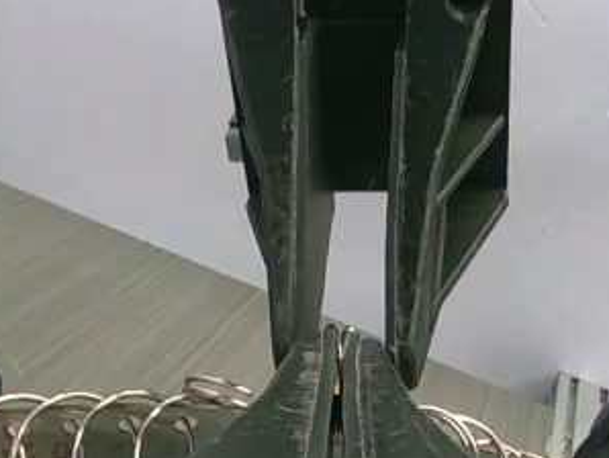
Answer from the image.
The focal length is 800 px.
Seen from the camera, pixel (101, 268) lies at a depth of 29 inches.
Along the camera's viewing axis, pixel (305, 9) is 7 inches out.
Checking pixel (446, 454) against pixel (125, 291), the one with less depth is pixel (446, 454).
In camera coordinates, pixel (450, 311) has a depth of 31 inches.
The camera's distance to pixel (552, 324) comes out to 30 inches.
The 3D distance between pixel (450, 311) and pixel (552, 324) comes to 4 inches.
